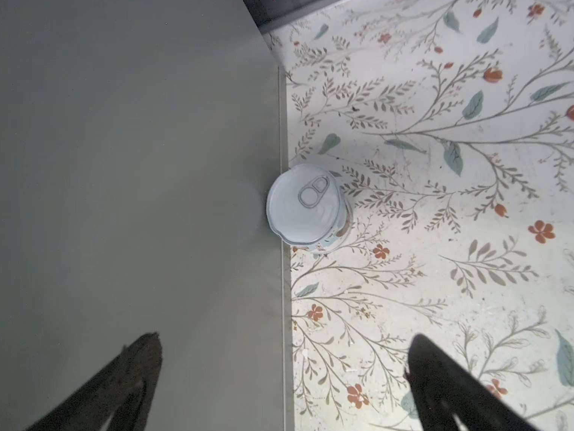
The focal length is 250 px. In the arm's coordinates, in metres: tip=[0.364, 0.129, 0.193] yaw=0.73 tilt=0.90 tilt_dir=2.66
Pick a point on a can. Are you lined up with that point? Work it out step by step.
Can: pixel (308, 208)
Spot straight below the gripper: (355, 320)
Offset right in the picture ≈ -0.024 m
Offset up in the picture ≈ 0.093 m
Picture right, in the arm's axes = (cos(yaw), sin(yaw)) = (cos(0.73), sin(0.73)) = (0.745, 0.667)
Picture up, in the arm's axes = (-sin(yaw), cos(yaw)) = (-0.667, 0.745)
Move = offset right × picture right + offset up × picture up = -0.024 × (0.745, 0.667) + 0.093 × (-0.667, 0.745) = (-0.080, 0.053) m
New position = tip + move = (0.364, 0.129) + (-0.080, 0.053) = (0.284, 0.182) m
Length of the move = √((-0.080)² + 0.053²) = 0.096 m
Lined up (within 0.02 m)? 0.096 ≥ 0.02, so no
